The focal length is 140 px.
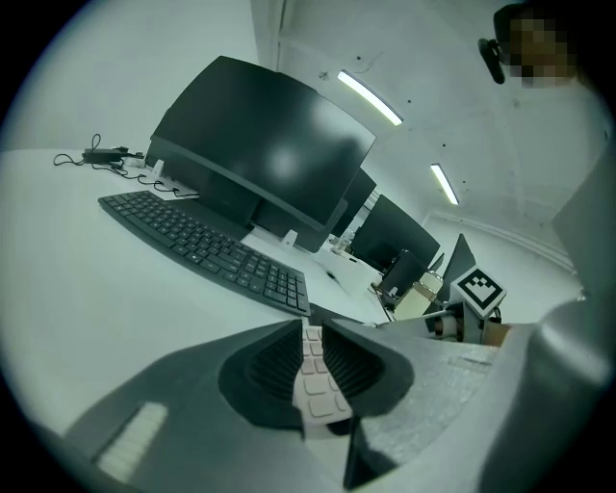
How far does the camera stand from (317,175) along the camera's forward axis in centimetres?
32.0

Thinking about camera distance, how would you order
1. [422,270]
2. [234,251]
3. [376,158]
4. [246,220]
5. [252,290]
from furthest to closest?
1. [376,158]
2. [422,270]
3. [246,220]
4. [234,251]
5. [252,290]

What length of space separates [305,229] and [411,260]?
22.27 inches

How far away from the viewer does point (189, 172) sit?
14.82 inches

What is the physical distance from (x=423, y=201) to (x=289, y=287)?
417.7 centimetres

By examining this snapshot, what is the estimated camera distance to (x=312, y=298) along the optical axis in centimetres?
28.5

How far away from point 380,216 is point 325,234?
17.16 inches

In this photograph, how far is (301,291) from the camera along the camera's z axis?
0.255 metres

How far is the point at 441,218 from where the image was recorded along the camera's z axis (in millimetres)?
2871

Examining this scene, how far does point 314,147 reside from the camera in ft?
0.990

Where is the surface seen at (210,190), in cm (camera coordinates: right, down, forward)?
(-27.4, -16.0, 34.3)

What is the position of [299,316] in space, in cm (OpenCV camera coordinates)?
(-1.4, 10.6, 21.2)

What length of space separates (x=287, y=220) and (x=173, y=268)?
0.381 meters

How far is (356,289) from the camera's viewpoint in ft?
1.351

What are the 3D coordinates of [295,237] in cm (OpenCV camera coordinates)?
(-5.0, -3.7, 51.1)

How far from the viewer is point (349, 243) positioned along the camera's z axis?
82.9 centimetres

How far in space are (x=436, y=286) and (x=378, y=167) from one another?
3107 mm

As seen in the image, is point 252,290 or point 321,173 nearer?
point 252,290

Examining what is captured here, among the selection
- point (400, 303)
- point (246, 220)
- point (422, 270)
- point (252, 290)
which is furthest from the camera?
point (422, 270)

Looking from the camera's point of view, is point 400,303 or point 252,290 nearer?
point 252,290

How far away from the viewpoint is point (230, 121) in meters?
0.246

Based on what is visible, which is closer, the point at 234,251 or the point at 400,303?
the point at 234,251
